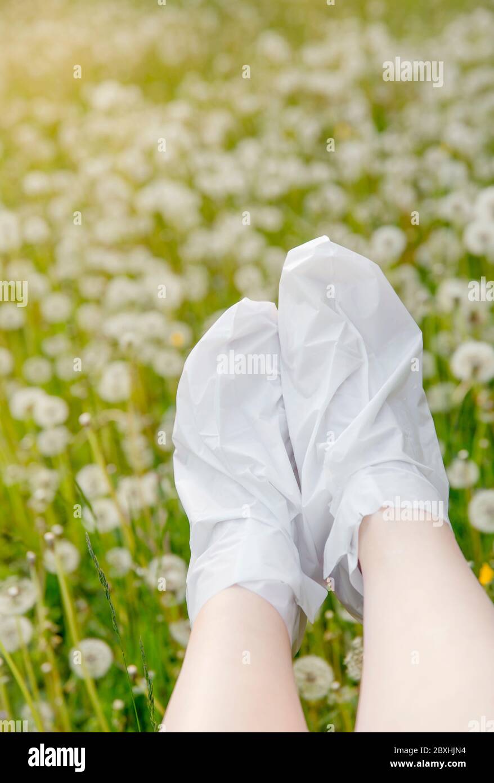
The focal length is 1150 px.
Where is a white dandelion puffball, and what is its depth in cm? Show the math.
Location: (313, 677)
Opposite edges: (308, 655), (317, 700)
Apparent span = sqrt((317 - 308)^2 + (700 - 655)^2) = 46 px
Real span: about 4.5 cm
Depth = focal length * real span / apparent span = 1150 * 4.5 / 46 = 112.5 cm
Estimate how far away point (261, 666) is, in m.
0.974
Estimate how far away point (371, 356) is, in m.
1.231
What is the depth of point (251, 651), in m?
0.982
